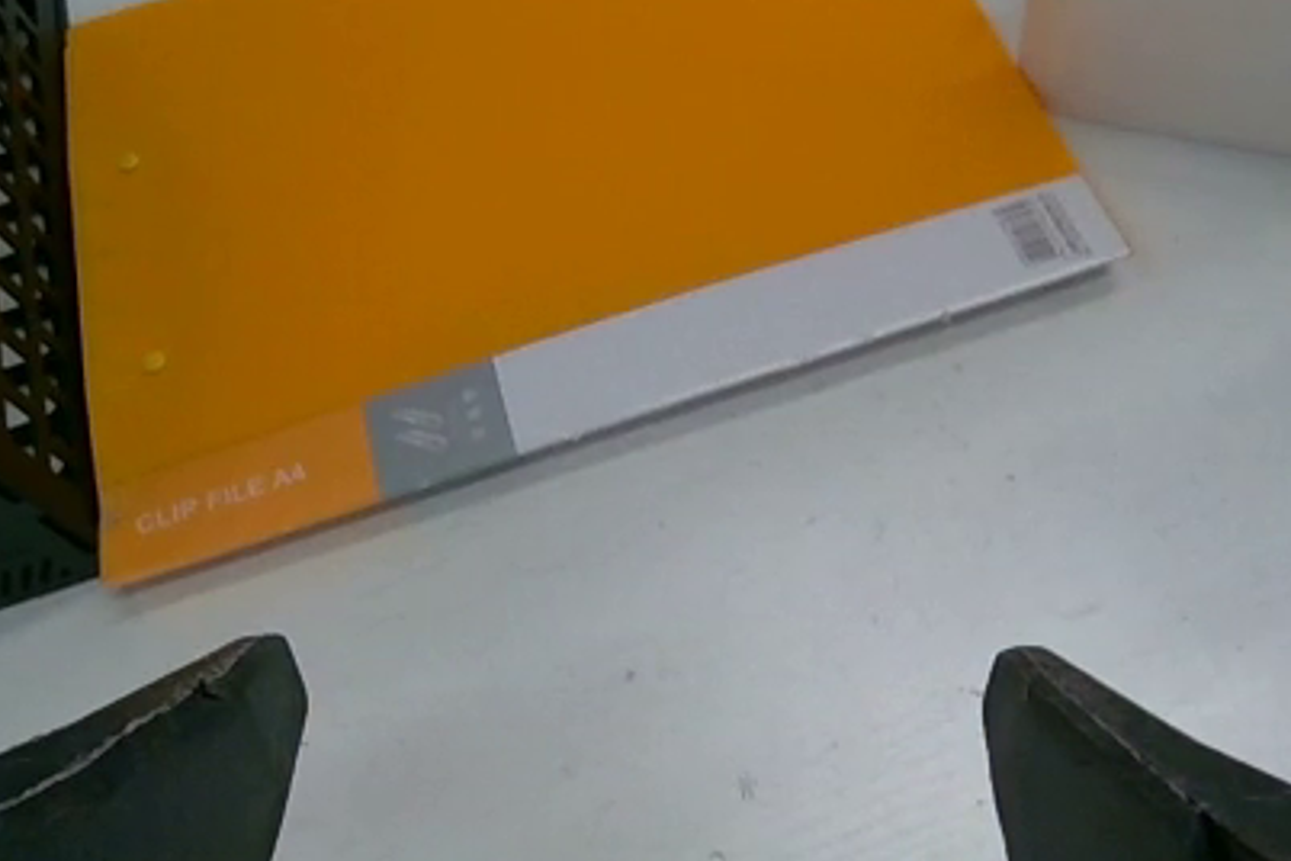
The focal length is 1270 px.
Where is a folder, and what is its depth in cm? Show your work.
Position in the image: (467, 187)
Edge pixels: (84, 313), (986, 22)
Size in the image = √((986 - 84)² + (313 - 22)²) = 948 px
Physical size ≈ 31.4 cm
Depth = focal length × physical size / size in the image = 1270 × 31.4 / 948 = 42.1 cm
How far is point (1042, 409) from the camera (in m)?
0.363
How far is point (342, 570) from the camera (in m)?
0.373
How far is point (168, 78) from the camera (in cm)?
45.8
